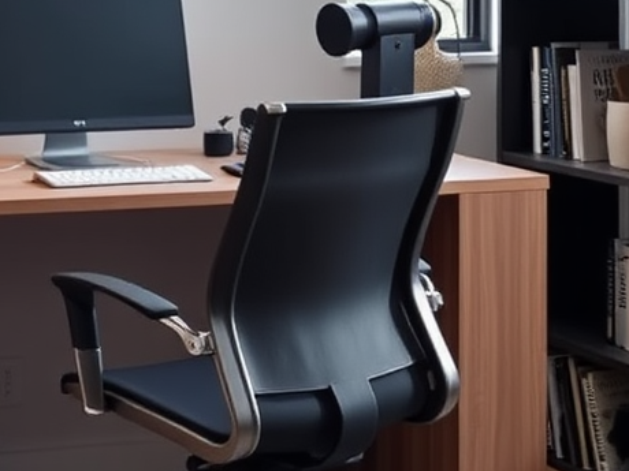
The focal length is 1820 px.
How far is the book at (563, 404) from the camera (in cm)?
414.8
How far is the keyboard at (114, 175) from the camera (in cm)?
351.0
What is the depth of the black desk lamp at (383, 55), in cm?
318.6
